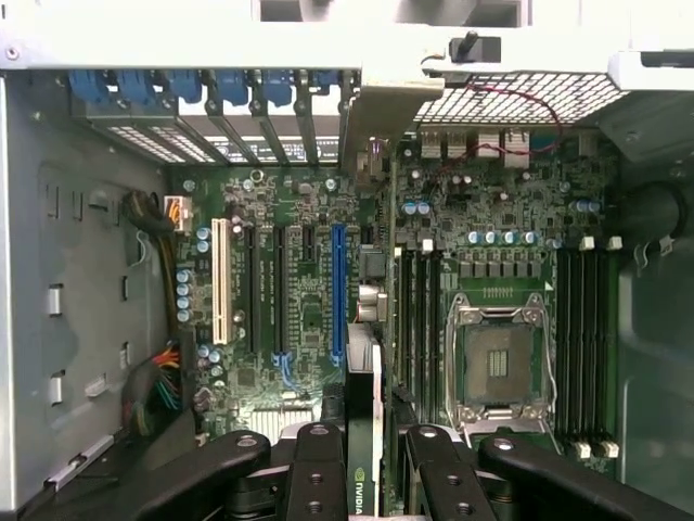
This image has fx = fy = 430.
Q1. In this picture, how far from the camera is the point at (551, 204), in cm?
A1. 31 cm.

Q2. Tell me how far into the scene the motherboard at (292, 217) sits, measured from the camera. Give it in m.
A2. 0.30 m.

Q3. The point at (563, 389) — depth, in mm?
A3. 308 mm.

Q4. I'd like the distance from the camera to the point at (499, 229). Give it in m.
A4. 0.31 m.

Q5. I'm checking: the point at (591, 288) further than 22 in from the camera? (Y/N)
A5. N.

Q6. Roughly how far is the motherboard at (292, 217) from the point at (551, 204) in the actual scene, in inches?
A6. 7 in.

